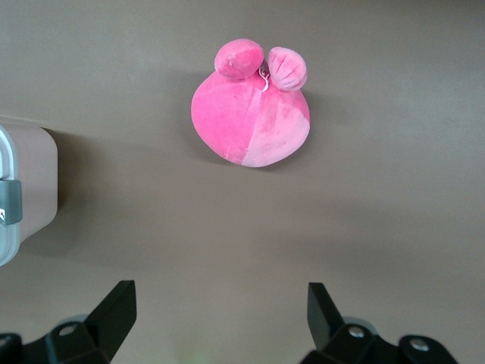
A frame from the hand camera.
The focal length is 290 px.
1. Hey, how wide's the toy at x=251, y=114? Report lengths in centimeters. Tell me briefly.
Something like 17.7 centimeters.
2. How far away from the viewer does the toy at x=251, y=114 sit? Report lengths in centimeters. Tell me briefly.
It's about 38.5 centimeters away.
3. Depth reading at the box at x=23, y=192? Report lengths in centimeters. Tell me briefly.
I'd estimate 43.6 centimeters.
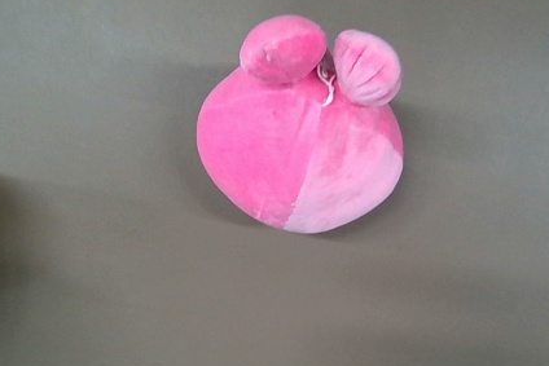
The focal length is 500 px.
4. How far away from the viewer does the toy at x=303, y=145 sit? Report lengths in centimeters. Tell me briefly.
It's about 37.5 centimeters away.
